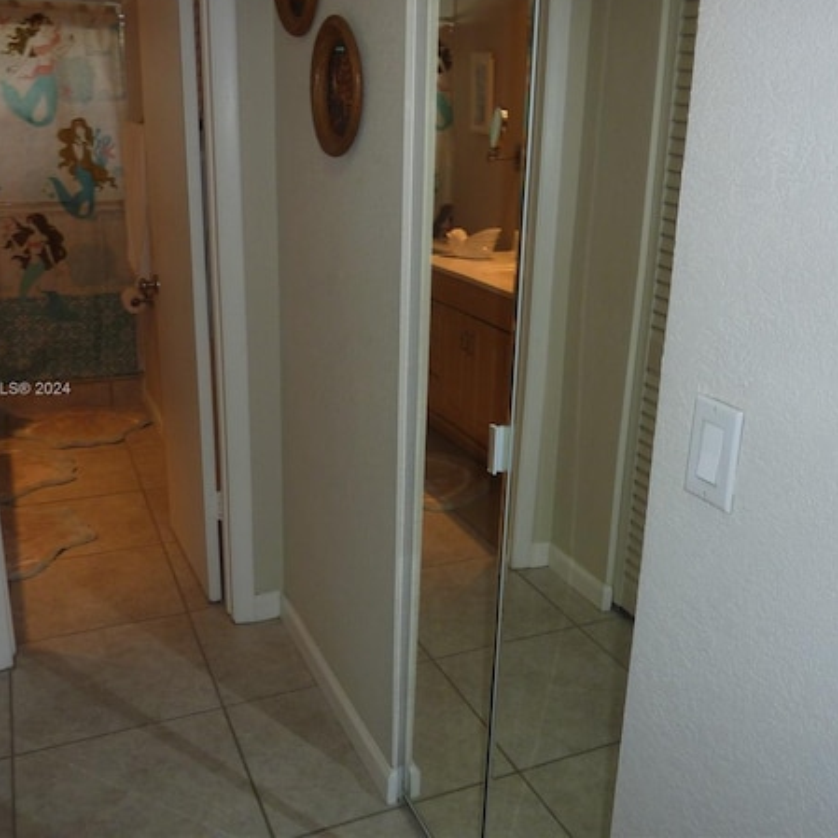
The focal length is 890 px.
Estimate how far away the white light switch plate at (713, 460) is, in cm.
90.5
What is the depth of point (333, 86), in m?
1.823
